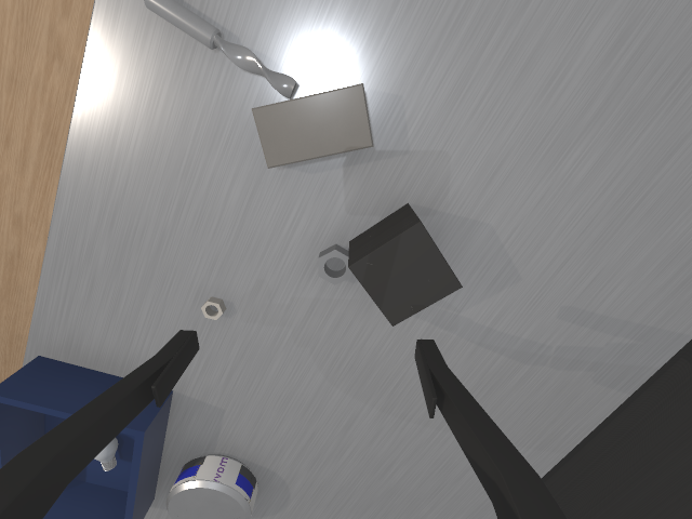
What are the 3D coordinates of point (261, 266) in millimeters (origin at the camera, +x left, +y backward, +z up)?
(69, -273, -6)

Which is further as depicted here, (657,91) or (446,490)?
(446,490)

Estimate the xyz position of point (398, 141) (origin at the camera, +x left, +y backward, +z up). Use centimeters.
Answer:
(-3.7, -23.5, 8.3)

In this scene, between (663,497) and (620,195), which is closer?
(620,195)

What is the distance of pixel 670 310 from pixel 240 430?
401mm

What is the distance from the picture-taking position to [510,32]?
211 millimetres

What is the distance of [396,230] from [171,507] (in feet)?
1.153

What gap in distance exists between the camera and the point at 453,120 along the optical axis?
23.0 cm

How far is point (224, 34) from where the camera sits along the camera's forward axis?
21.5cm

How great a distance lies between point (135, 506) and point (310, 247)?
301 mm

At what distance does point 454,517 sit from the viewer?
1.243ft

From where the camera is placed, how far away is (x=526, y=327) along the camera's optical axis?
287 mm

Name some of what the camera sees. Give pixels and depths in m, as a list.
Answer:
- tray (63, 399): 0.281 m
- can (213, 490): 0.320 m
- nut (328, 271): 0.265 m
- bulb (108, 455): 0.326 m
- block (401, 266): 0.212 m

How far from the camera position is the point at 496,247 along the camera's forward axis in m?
0.262

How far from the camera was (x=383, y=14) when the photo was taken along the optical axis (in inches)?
8.22

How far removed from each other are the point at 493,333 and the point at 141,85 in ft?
1.074

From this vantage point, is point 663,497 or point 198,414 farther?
point 663,497

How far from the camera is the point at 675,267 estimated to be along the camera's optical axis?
0.264 metres
